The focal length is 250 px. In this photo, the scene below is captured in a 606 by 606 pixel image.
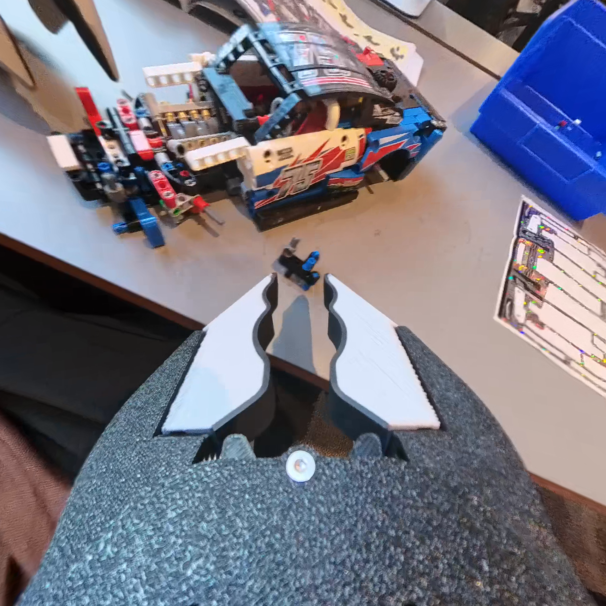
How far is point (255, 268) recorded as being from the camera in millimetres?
181

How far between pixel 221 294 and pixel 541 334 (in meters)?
0.28

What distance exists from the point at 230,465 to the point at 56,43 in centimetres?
34.3

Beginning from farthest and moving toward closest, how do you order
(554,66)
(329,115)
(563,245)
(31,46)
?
(554,66), (563,245), (31,46), (329,115)

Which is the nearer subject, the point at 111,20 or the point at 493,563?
the point at 493,563

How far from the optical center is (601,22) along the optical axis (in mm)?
369

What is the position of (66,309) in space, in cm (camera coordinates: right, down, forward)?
(-23.8, 0.6, 25.5)

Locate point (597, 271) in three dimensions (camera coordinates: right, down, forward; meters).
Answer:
(0.339, -0.036, 0.292)

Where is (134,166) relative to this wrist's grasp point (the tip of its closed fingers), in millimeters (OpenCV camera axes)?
(-102, -69, 1)

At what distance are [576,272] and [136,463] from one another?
1.345ft

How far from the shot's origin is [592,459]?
197mm

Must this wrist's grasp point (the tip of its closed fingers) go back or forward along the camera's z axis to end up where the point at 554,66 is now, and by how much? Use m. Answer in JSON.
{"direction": "forward", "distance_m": 0.263}

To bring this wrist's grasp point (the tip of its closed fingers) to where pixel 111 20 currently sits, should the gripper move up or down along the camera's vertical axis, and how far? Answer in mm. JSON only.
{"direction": "up", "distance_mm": 245}

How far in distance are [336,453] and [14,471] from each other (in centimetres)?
79.9

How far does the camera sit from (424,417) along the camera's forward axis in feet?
0.21

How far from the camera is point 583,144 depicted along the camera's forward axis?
0.42m

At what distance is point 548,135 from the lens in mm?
282

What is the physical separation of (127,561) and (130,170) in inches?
7.22

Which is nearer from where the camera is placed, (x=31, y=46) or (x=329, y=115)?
(x=329, y=115)

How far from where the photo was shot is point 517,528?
0.05 meters

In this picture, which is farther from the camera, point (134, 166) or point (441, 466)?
point (134, 166)

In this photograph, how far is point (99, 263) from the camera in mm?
154

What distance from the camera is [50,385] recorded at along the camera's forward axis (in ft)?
0.61

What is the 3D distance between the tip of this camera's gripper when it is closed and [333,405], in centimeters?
9.0

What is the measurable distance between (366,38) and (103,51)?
1.147ft

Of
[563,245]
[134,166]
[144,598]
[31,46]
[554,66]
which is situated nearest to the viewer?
[144,598]

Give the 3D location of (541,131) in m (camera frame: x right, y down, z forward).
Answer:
(0.266, -0.191, 0.283)
